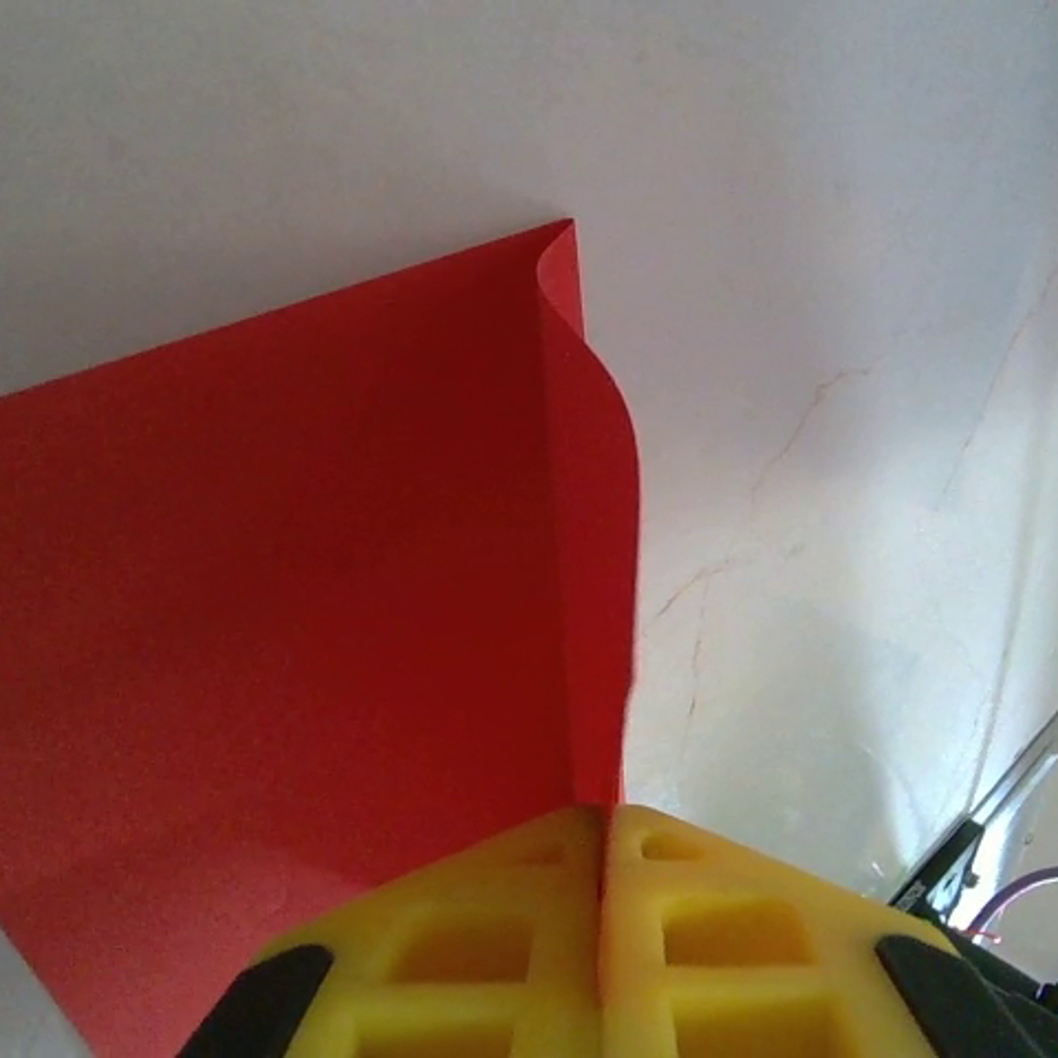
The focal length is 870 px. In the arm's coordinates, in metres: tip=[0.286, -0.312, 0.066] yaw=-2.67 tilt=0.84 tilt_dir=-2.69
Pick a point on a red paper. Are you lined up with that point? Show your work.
Red paper: at (258, 600)
Spot straight below the gripper: (360, 682)
Gap right in the image ≈ -0.011 m
Gap up in the image ≈ 0.019 m
Image right, in the arm's axes = (cos(yaw), sin(yaw)) = (cos(-2.67), sin(-2.67)) = (-0.891, -0.454)
Image up, in the arm's axes = (-sin(yaw), cos(yaw)) = (0.454, -0.891)
Move = gap right · image right + gap up · image up = -0.011 · (-0.891, -0.454) + 0.019 · (0.454, -0.891) = (0.018, -0.012) m
Target = tip + move = (0.286, -0.312) + (0.018, -0.012) = (0.304, -0.324) m
Length of the move = √(0.018² + (-0.012)²) = 0.022 m
Lined up (within 0.02 m)? 0.022 ≥ 0.02, so no
